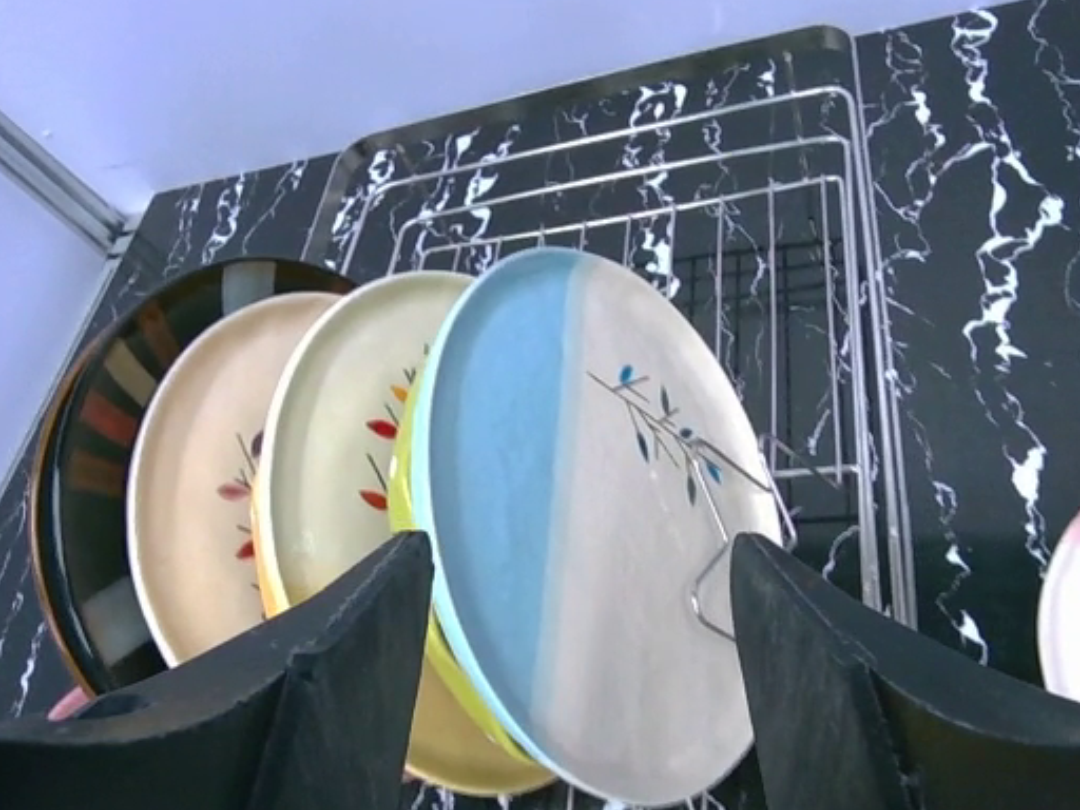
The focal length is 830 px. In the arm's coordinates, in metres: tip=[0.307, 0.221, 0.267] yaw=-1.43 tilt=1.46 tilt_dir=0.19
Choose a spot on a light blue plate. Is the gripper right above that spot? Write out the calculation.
Light blue plate: pixel (560, 460)
Where the gripper would land: (806, 798)
Error right in the image: about -0.047 m
Error up in the image: about 0.089 m
Image right, in the arm's axes = (cos(yaw), sin(yaw)) = (cos(-1.43), sin(-1.43)) = (0.140, -0.990)
Image up, in the arm's axes = (-sin(yaw), cos(yaw)) = (0.990, 0.140)
Move = error right * image right + error up * image up = -0.047 * (0.140, -0.990) + 0.089 * (0.990, 0.140) = (0.082, 0.059) m
Target = tip + move = (0.307, 0.221) + (0.082, 0.059) = (0.389, 0.280) m
Distance to move = sqrt(0.082^2 + 0.059^2) = 0.101 m
Lined up (within 0.02 m)? 0.101 >= 0.02, so no
